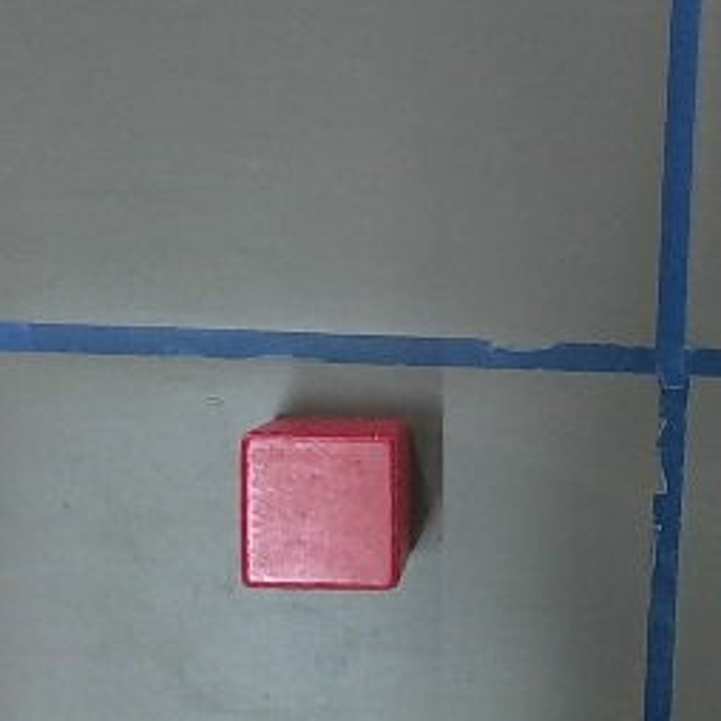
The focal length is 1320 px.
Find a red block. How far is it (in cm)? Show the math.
Pixel: (330, 481)
Edge pixels: (242, 503), (410, 503)
Apparent span = 410 - 242 = 168 px
Actual span ≈ 5.2 cm
Distance = focal length · actual span / apparent span = 1320 · 5.2 / 168 = 40.9 cm
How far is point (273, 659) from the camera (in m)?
0.47
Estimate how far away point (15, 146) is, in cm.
44.9
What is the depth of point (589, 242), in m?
0.45
